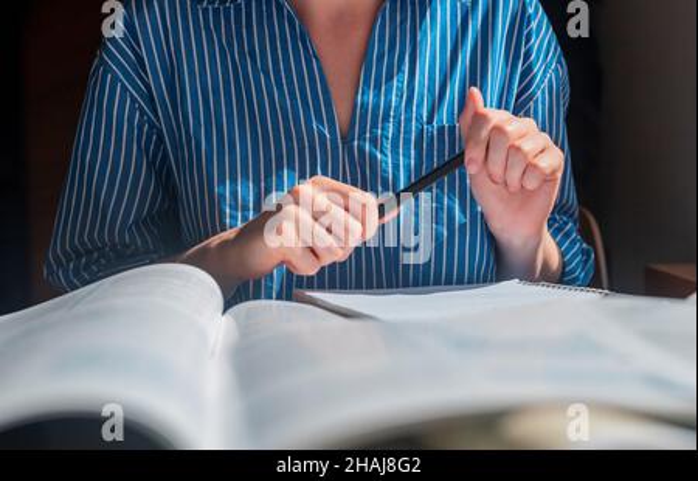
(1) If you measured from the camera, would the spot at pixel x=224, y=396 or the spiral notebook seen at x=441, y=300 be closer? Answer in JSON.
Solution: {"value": "spot at pixel x=224, y=396"}
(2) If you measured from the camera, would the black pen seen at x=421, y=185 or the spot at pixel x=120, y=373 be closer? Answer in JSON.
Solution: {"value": "spot at pixel x=120, y=373"}
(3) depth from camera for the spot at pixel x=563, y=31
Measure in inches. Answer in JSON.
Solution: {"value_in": 52.9}
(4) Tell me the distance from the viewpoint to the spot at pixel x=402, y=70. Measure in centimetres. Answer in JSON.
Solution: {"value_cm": 123.8}
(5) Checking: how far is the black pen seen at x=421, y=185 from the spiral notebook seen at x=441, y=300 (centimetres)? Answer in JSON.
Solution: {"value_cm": 19.4}
